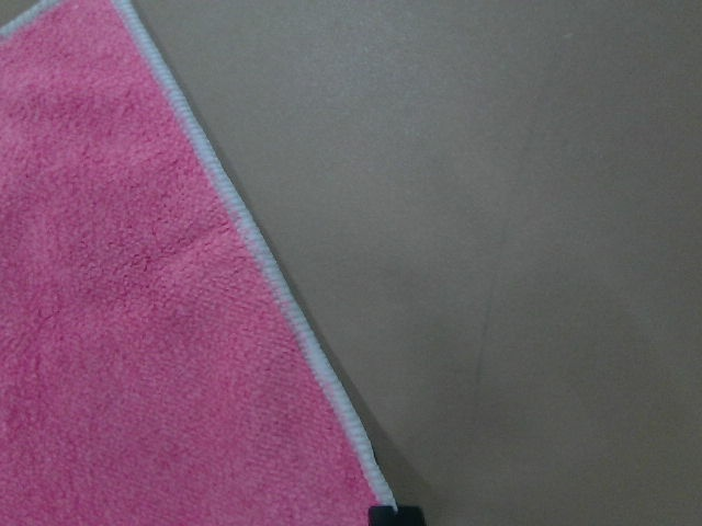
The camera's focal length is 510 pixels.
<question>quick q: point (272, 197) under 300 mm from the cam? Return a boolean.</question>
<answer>true</answer>
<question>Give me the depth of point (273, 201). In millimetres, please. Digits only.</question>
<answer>181</answer>
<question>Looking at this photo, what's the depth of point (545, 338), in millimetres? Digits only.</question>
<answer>161</answer>
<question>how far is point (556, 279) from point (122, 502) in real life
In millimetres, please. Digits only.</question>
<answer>164</answer>
